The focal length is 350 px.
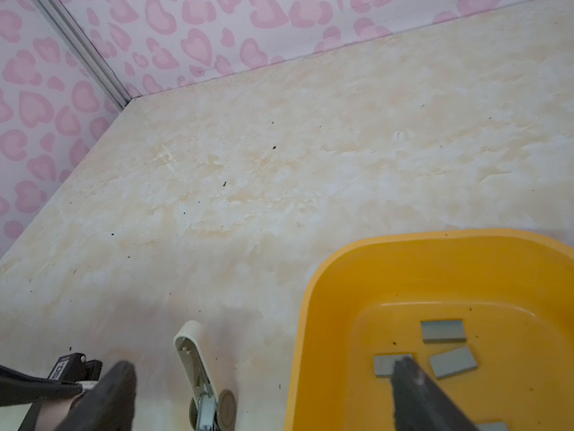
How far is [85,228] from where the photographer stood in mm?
533

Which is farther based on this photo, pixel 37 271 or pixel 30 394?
pixel 37 271

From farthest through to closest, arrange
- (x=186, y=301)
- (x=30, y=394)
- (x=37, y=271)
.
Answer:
1. (x=37, y=271)
2. (x=186, y=301)
3. (x=30, y=394)

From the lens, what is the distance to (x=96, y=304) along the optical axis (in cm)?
42.0

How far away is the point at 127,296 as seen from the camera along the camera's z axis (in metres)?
0.41

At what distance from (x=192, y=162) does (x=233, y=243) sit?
0.19 m

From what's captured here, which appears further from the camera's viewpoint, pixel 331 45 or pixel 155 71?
pixel 155 71

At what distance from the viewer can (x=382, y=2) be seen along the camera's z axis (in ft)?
1.72

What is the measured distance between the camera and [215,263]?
1.266 feet

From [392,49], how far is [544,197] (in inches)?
11.67

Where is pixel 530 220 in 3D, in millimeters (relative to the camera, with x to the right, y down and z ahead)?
(187, 2, 288)

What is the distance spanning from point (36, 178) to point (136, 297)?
503 mm

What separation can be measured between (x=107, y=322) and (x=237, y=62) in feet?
1.67

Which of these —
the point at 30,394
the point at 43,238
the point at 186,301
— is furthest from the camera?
the point at 43,238

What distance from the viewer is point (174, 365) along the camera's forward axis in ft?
1.09

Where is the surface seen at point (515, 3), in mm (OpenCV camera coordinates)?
(311, -273, 480)

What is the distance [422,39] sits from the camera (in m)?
0.49

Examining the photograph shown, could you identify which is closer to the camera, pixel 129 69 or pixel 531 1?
pixel 531 1

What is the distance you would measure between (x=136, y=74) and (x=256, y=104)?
1.380 ft

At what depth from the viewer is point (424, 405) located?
0.269ft

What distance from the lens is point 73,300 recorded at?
0.44 metres

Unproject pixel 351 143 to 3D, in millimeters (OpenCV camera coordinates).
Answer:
(75, -81, 415)

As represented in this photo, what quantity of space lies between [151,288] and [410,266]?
286mm
